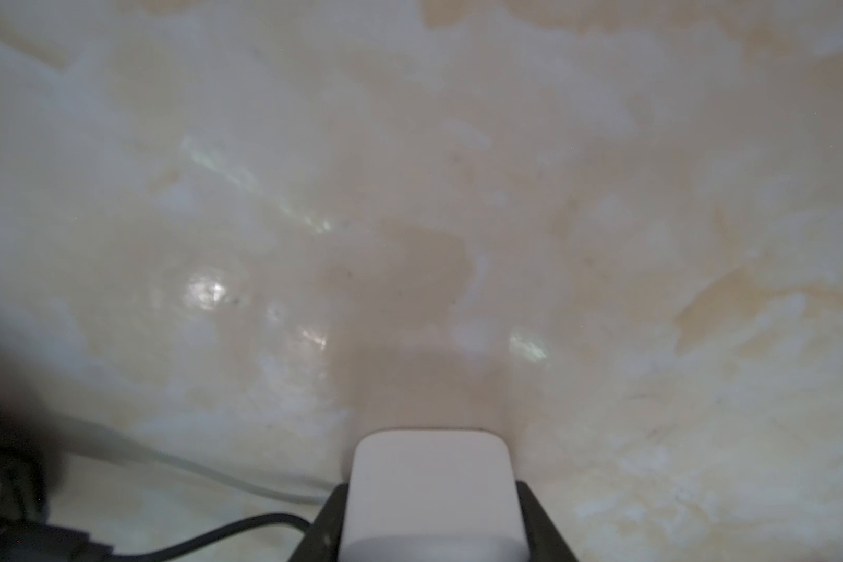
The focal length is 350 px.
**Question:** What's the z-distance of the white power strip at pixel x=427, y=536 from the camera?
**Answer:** The white power strip at pixel x=427, y=536 is at a depth of 2.7in.

